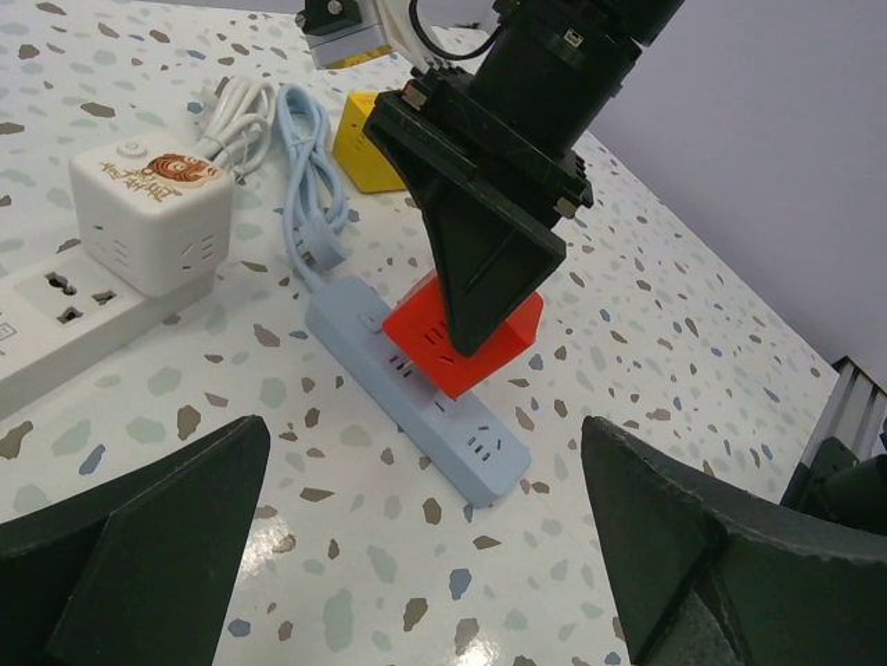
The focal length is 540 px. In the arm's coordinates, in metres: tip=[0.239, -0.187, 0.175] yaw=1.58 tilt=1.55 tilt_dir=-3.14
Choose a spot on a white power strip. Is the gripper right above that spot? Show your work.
White power strip: pixel (69, 307)
Where the gripper would land: (298, 590)
Offset right in the image ≈ -0.141 m
Offset up in the image ≈ 0.108 m
Image right, in the arm's axes = (cos(yaw), sin(yaw)) = (cos(1.58), sin(1.58)) = (-0.009, 1.000)
Image up, in the arm's axes = (-sin(yaw), cos(yaw)) = (-1.000, -0.009)
Move = offset right · image right + offset up · image up = -0.141 · (-0.009, 1.000) + 0.108 · (-1.000, -0.009) = (-0.107, -0.142) m
Target = tip + move = (0.239, -0.187) + (-0.107, -0.142) = (0.132, -0.329) m
Distance to move = √((-0.107)² + (-0.142)²) = 0.178 m
Lined up (within 0.02 m)? 0.178 ≥ 0.02, so no
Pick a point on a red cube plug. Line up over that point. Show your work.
Red cube plug: pixel (423, 340)
Where the gripper would land: (298, 590)
Offset right in the image ≈ 0.031 m
Offset up in the image ≈ 0.109 m
Image right, in the arm's axes = (cos(yaw), sin(yaw)) = (cos(1.58), sin(1.58)) = (-0.009, 1.000)
Image up, in the arm's axes = (-sin(yaw), cos(yaw)) = (-1.000, -0.009)
Move = offset right · image right + offset up · image up = 0.031 · (-0.009, 1.000) + 0.109 · (-1.000, -0.009) = (-0.109, 0.030) m
Target = tip + move = (0.239, -0.187) + (-0.109, 0.030) = (0.130, -0.157) m
Distance to move = √((-0.109)² + 0.030²) = 0.113 m
Lined up before moving (within 0.02 m)? 0.113 ≥ 0.02, so no
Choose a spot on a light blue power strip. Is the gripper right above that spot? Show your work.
Light blue power strip: pixel (478, 450)
Where the gripper would land: (298, 590)
Offset right in the image ≈ 0.090 m
Offset up in the image ≈ 0.084 m
Image right, in the arm's axes = (cos(yaw), sin(yaw)) = (cos(1.58), sin(1.58)) = (-0.009, 1.000)
Image up, in the arm's axes = (-sin(yaw), cos(yaw)) = (-1.000, -0.009)
Move = offset right · image right + offset up · image up = 0.090 · (-0.009, 1.000) + 0.084 · (-1.000, -0.009) = (-0.085, 0.089) m
Target = tip + move = (0.239, -0.187) + (-0.085, 0.089) = (0.154, -0.098) m
Distance to move = √((-0.085)² + 0.089²) = 0.123 m
Lined up (within 0.02 m)? 0.123 ≥ 0.02, so no
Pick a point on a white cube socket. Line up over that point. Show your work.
White cube socket: pixel (146, 214)
Where the gripper would land: (298, 590)
Offset right in the image ≈ -0.112 m
Offset up in the image ≈ 0.125 m
Image right, in the arm's axes = (cos(yaw), sin(yaw)) = (cos(1.58), sin(1.58)) = (-0.009, 1.000)
Image up, in the arm's axes = (-sin(yaw), cos(yaw)) = (-1.000, -0.009)
Move = offset right · image right + offset up · image up = -0.112 · (-0.009, 1.000) + 0.125 · (-1.000, -0.009) = (-0.124, -0.113) m
Target = tip + move = (0.239, -0.187) + (-0.124, -0.113) = (0.115, -0.300) m
Distance to move = √((-0.124)² + (-0.113)²) = 0.168 m
Lined up before moving (within 0.02 m)? 0.168 ≥ 0.02, so no
